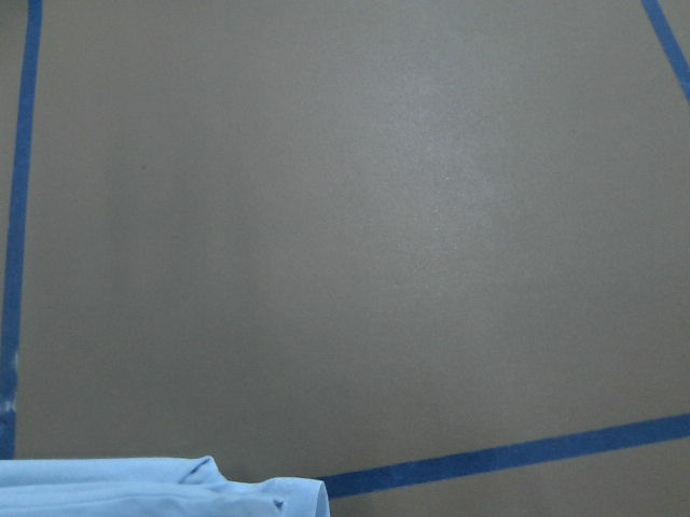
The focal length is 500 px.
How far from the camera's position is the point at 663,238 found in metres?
0.263

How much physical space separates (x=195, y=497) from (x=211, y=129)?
0.661 ft

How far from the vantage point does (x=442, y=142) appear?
290 mm

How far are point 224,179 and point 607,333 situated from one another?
8.70 inches

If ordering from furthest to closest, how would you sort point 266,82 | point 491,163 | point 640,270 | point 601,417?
1. point 266,82
2. point 491,163
3. point 640,270
4. point 601,417

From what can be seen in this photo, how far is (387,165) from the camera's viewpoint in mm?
287

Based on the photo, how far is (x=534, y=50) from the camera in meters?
0.309

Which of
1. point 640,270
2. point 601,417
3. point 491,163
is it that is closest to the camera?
point 601,417

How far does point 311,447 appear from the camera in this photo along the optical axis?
0.777ft

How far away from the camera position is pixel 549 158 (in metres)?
0.283

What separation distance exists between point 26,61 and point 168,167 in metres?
0.135

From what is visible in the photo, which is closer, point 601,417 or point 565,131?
point 601,417

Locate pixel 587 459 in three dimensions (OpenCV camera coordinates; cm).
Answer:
(11.1, 9.3, 22.9)

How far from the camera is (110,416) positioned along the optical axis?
0.247 m

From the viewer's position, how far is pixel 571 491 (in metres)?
0.224

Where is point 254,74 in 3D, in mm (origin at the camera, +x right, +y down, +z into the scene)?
(-58, -115, 314)

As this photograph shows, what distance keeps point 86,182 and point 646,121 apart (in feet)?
1.077

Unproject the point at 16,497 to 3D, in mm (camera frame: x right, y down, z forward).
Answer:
(-155, 113, 233)

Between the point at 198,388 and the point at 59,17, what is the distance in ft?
0.905

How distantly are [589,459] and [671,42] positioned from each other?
254 millimetres

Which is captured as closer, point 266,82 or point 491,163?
point 491,163

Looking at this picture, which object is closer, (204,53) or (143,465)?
(143,465)

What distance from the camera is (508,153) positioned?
0.285 meters
